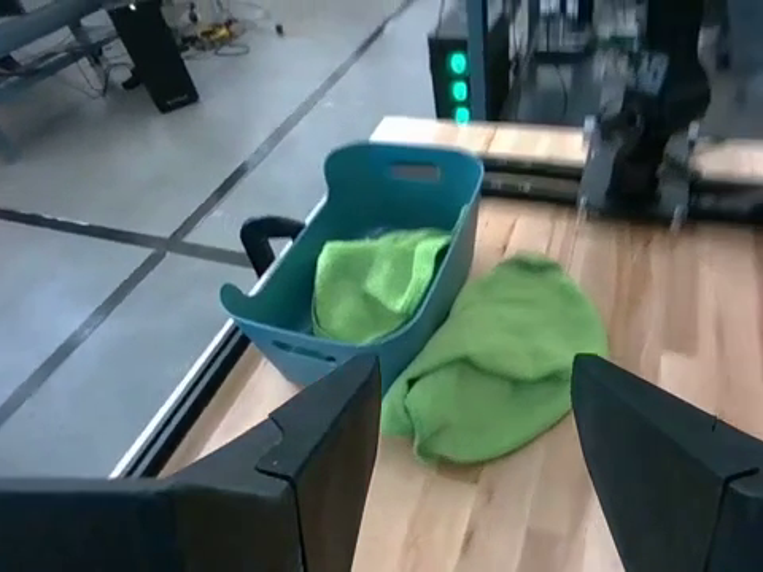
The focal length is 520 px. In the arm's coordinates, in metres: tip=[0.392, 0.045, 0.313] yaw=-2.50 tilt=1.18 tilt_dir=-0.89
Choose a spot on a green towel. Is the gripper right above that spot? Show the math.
Green towel: pixel (480, 394)
Where the gripper would land: below the picture
Error right in the picture: about -0.005 m
Error up in the picture: about 0.196 m
Picture right, in the arm's axes = (cos(yaw), sin(yaw)) = (cos(-2.50), sin(-2.50)) = (-0.801, -0.598)
Picture up, in the arm's axes = (-sin(yaw), cos(yaw)) = (0.598, -0.801)
Move = error right * picture right + error up * picture up = -0.005 * (-0.801, -0.598) + 0.196 * (0.598, -0.801) = (0.121, -0.154) m
Goal = tip + move = (0.392, 0.045) + (0.121, -0.154) = (0.513, -0.109) m
Distance to move = sqrt(0.121^2 + (-0.154)^2) = 0.196 m
Lined up (within 0.02 m)? 0.196 >= 0.02, so no
